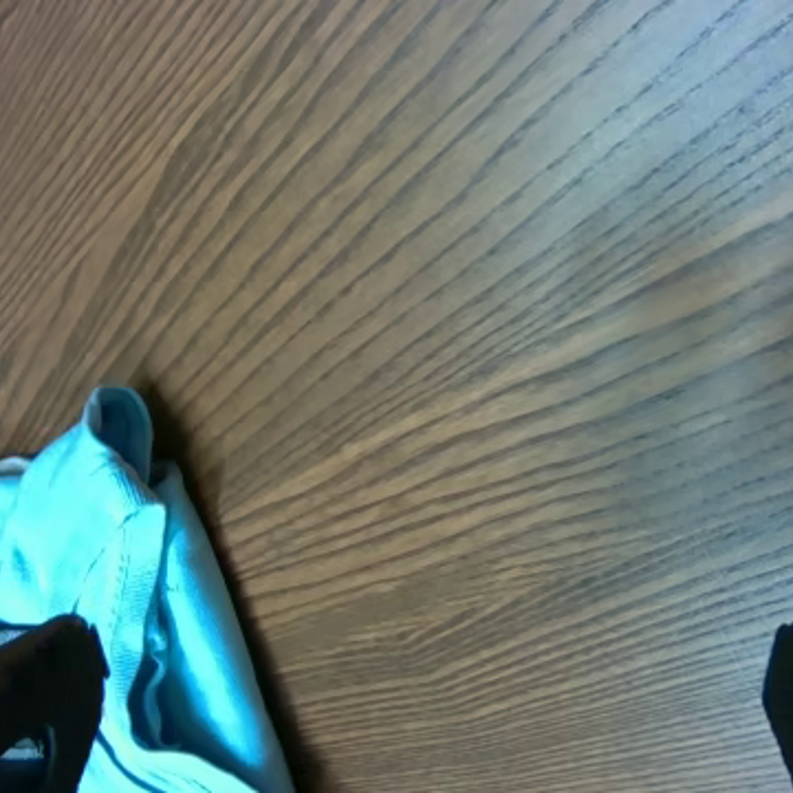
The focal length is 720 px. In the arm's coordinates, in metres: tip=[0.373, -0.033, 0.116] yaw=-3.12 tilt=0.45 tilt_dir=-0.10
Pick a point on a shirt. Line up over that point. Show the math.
Shirt: at (113, 576)
Where the gripper would land: (629, 371)
Gap right in the image ≈ -0.186 m
Gap up in the image ≈ -0.106 m
Image right, in the arm's axes = (cos(yaw), sin(yaw)) = (cos(-3.12), sin(-3.12)) = (-1.000, -0.022)
Image up, in the arm's axes = (-sin(yaw), cos(yaw)) = (0.022, -1.000)
Move = gap right * image right + gap up * image up = -0.186 * (-1.000, -0.022) + (-0.106) * (0.022, -1.000) = (0.184, 0.110) m
Goal = tip + move = (0.373, -0.033) + (0.184, 0.110) = (0.557, 0.077) m
Length of the move = sqrt(0.184^2 + 0.110^2) = 0.214 m
Lined up before moving (within 0.02 m)? 0.214 >= 0.02, so no
